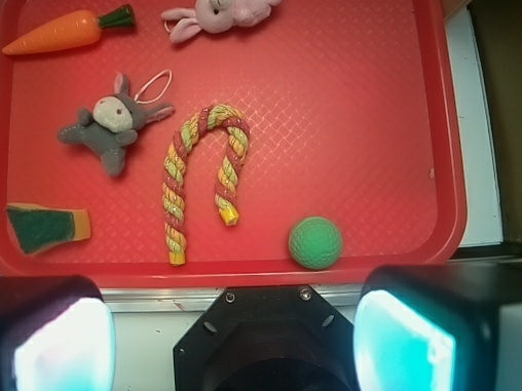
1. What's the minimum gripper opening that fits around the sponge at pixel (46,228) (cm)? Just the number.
3.1
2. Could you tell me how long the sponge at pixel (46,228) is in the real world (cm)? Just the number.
6.1
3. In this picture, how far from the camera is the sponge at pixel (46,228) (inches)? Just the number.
10.4
